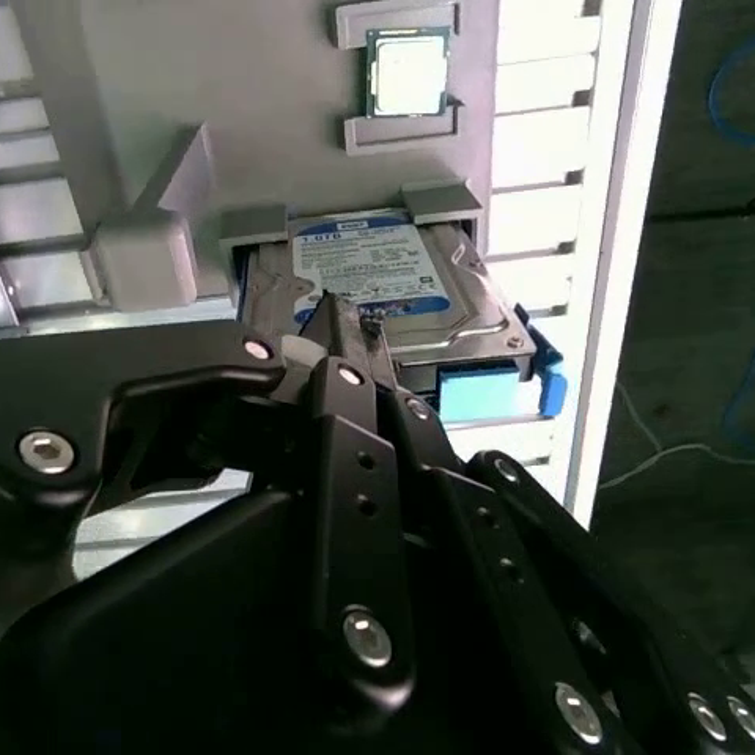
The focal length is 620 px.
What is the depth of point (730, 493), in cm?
158.5
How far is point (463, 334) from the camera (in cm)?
21.5
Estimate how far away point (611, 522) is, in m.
1.640
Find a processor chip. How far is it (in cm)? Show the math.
Position in the image: (408, 58)
Edges: (368, 72), (447, 72)
Apparent size = 447 - 368 = 79 px
Real size ≈ 3.5 cm
Distance from the camera = focal length · real size / apparent size = 620 · 3.5 / 79 = 27.5 cm
